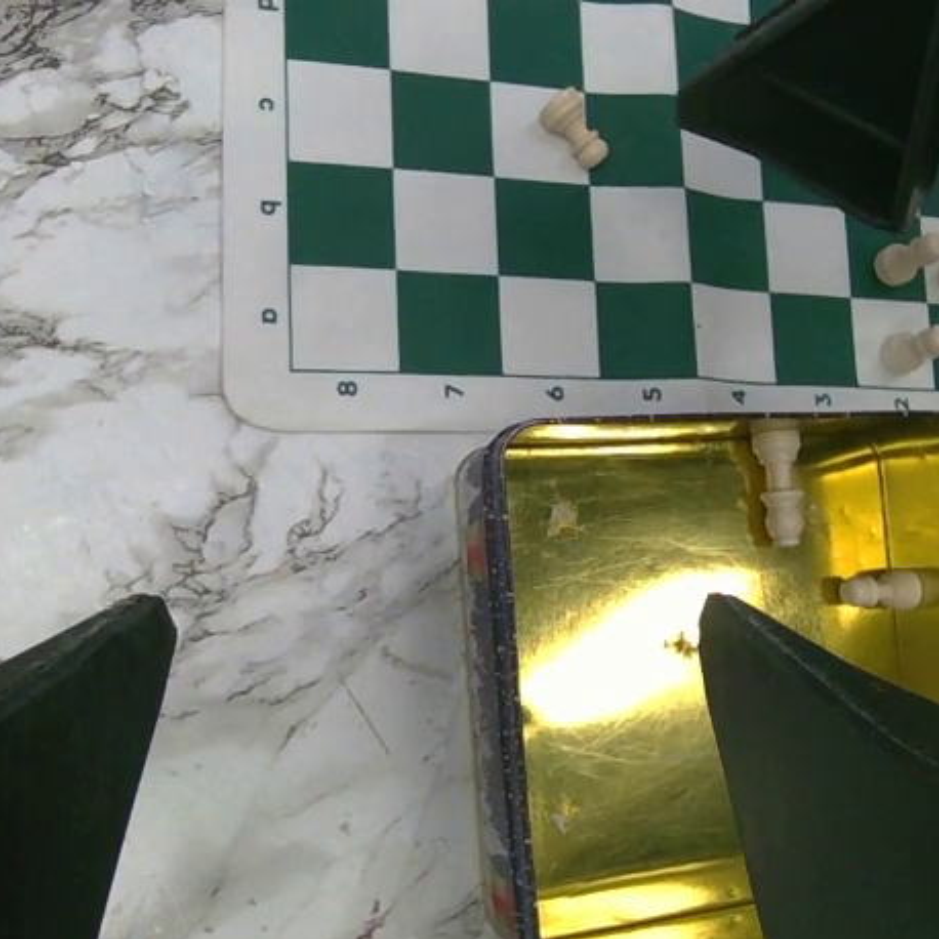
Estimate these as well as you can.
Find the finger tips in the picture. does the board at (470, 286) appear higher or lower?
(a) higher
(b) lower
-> a
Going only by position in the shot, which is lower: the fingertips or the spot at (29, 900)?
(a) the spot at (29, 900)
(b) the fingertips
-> a
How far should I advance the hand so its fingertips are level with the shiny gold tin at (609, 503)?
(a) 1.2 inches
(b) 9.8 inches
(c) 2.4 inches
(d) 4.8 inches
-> d
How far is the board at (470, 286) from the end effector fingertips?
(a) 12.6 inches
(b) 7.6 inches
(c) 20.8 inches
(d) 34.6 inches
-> b
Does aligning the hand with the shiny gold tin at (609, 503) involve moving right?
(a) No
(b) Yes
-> b
